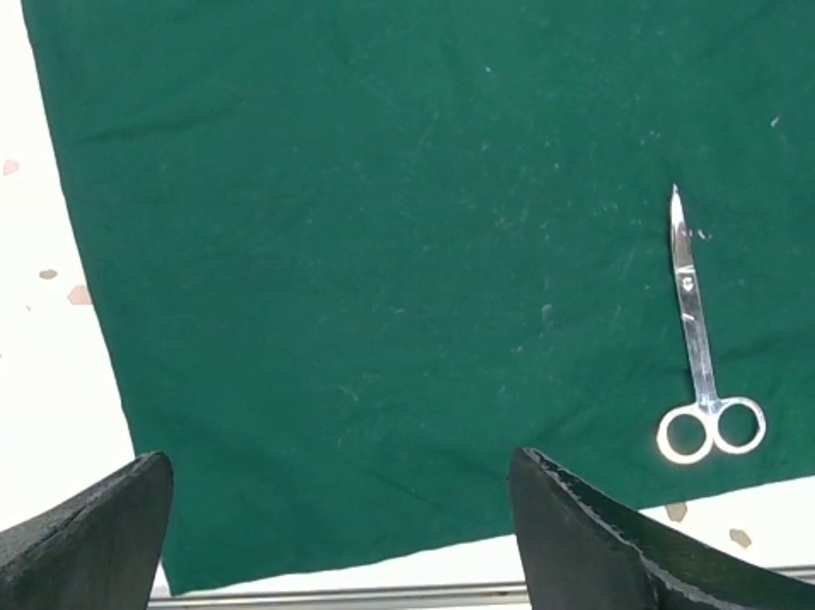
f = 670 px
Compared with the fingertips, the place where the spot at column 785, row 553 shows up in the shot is lower.
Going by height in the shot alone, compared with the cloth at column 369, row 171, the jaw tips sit lower.
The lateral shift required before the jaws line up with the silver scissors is 6.9 inches right.
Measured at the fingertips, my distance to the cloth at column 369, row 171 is 8.4 inches.
